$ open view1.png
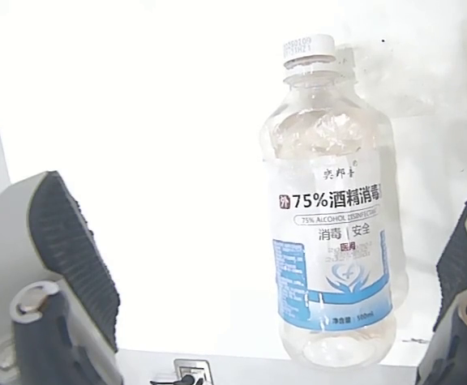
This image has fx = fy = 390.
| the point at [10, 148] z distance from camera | 0.375 metres |
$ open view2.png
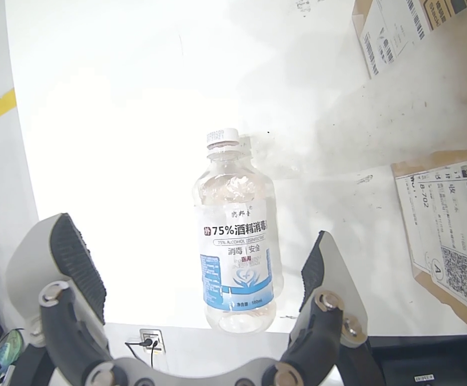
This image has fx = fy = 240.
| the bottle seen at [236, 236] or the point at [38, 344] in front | the point at [38, 344] |
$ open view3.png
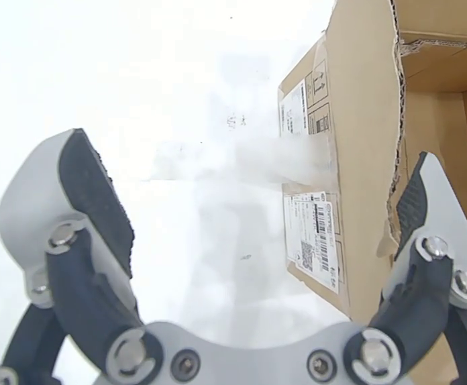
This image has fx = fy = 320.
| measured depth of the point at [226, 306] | 0.400 metres |
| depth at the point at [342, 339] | 0.065 metres |
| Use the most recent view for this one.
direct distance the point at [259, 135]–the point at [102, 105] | 0.191 metres |
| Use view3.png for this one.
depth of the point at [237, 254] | 0.401 metres |
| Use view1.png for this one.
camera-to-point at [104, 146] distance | 0.325 metres |
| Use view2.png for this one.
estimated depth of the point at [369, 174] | 0.225 metres |
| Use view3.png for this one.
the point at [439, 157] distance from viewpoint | 0.437 metres |
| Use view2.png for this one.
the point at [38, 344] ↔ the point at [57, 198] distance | 0.309 metres |
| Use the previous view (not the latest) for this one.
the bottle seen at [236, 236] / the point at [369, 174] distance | 0.130 metres |
